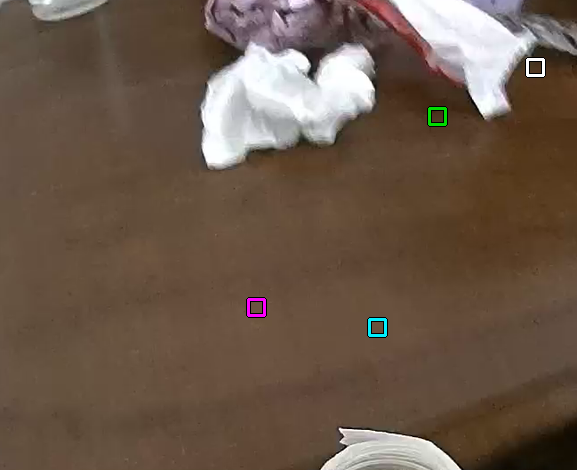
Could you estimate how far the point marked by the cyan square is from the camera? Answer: 7.1 inches
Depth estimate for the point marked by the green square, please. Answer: 10.2 inches
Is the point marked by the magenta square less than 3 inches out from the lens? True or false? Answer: false
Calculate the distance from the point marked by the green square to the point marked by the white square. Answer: 3.8 inches
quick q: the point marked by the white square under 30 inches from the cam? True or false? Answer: true
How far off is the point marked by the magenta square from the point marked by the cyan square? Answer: 1.6 inches
